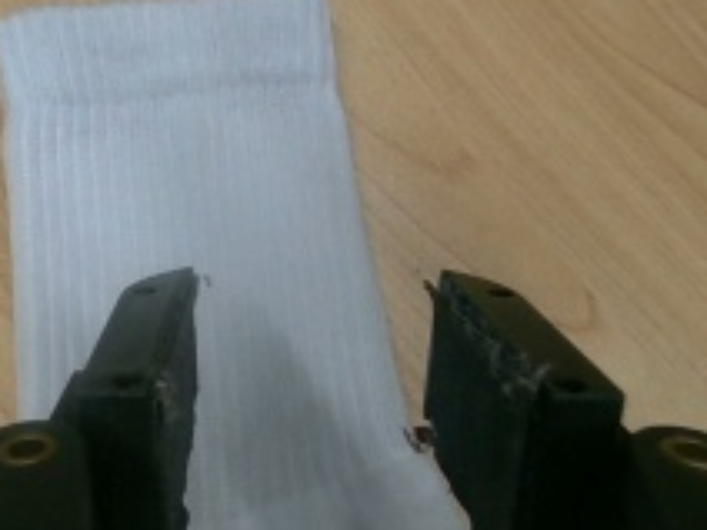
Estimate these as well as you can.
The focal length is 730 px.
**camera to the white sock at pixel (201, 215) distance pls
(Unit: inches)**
About 5.8 inches.

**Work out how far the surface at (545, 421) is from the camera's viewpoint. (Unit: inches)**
About 2.9 inches.

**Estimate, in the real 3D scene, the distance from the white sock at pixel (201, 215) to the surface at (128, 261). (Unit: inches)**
About 0.7 inches.

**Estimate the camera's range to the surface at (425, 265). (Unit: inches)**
About 6.1 inches.

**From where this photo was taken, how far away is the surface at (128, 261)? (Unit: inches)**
About 5.5 inches.

